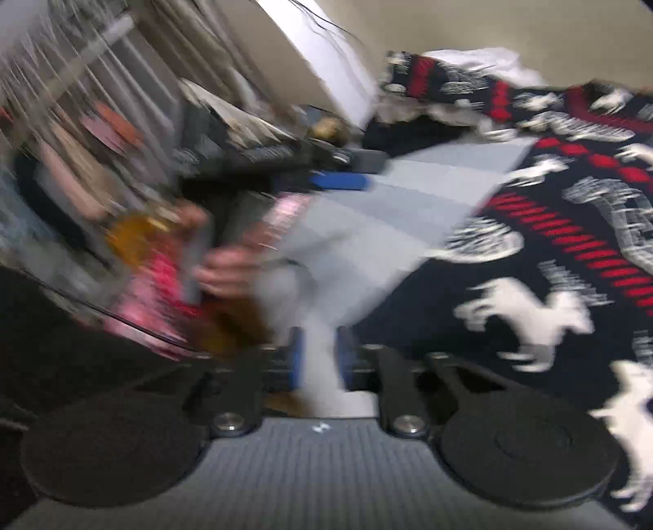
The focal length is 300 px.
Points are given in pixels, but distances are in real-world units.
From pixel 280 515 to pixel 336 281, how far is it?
0.241 meters

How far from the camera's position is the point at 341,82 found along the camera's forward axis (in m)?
0.724

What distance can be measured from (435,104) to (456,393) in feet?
1.251

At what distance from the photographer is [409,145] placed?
1.260 ft

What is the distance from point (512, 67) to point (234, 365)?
1.580 feet

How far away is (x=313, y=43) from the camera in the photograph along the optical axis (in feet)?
2.131

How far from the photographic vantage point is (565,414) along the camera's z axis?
0.160ft

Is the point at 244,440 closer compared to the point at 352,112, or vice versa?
the point at 244,440

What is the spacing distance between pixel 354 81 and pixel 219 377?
35.14 inches

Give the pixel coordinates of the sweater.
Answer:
[551, 253]

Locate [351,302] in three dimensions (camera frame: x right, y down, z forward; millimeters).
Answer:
(20, 21, 239)

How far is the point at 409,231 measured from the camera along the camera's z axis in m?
0.263

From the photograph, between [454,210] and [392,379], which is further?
[454,210]

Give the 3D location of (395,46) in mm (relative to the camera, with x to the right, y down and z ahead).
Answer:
(151, -506, 506)

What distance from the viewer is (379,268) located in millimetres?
248

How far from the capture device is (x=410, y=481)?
1.61 inches

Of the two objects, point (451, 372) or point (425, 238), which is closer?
point (451, 372)

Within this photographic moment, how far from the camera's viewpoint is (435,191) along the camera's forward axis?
286 millimetres
